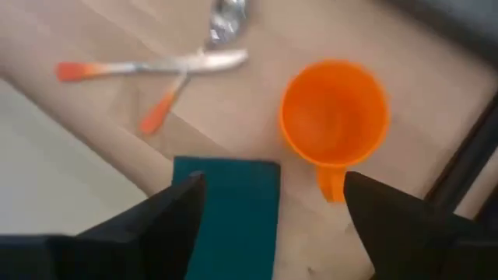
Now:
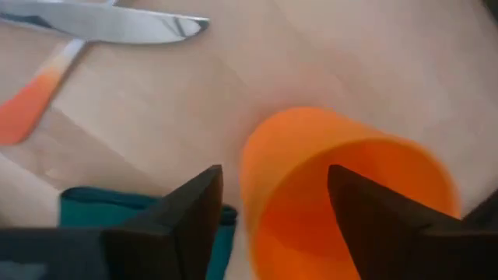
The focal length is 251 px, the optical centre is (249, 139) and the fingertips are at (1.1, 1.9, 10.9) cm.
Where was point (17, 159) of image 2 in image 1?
[152, 144]
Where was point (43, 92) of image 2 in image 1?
[165, 103]
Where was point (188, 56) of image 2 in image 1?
[241, 75]
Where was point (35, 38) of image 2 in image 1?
[162, 78]
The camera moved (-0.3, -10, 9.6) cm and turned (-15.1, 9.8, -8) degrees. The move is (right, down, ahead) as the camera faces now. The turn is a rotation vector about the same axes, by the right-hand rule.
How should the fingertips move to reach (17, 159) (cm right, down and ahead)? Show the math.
Match in image 1: (152, 144)
Lens distortion: small
Corrected for the turn = (152, 144) rotated by (15.1, -9.8, 8) degrees = (99, 55)
Shift in y = 55 - 159 = -104 px
Pixels from centre = 55 - 139 = -84 px
Depth = (focal length · move down - pixels from centre · move ahead) / shift = (251 · (-10) - (-84) · 9.6) / (-104) = (-2510 - (-806.4)) / (-104) = -1703.6 / (-104) = 16.4 cm
Right of the camera ≈ -15.4 cm
Down from the camera ≈ 1.3 cm
Offset = (right, down, depth) - fingertips = (-15.4, 1.3, 16.4) - (1.1, 1.9, 10.9) = (-16.5, -0.6, 5.5) cm
Is that point where the fingertips would close? no
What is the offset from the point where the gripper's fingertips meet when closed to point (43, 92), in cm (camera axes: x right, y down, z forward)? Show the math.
Match in image 1: (165, 103)
Lens distortion: small
Corrected for the turn = (165, 103) rotated by (15.1, -9.8, 8) degrees = (116, 8)
Shift in y = 8 - 92 = -84 px
Pixels from centre = 8 - 139 = -131 px
Depth = (focal length · move down - pixels from centre · move ahead) / shift = (251 · (-10) - (-131) · 9.6) / (-84) = (-2510 - (-1257.6)) / (-84) = -1252.4 / (-84) = 14.9 cm
Right of the camera ≈ -12.5 cm
Down from the camera ≈ -2.8 cm
Offset = (right, down, depth) - fingertips = (-12.5, -2.8, 14.9) - (1.1, 1.9, 10.9) = (-13.6, -4.7, 4.0) cm
Is that point where the fingertips would close? no
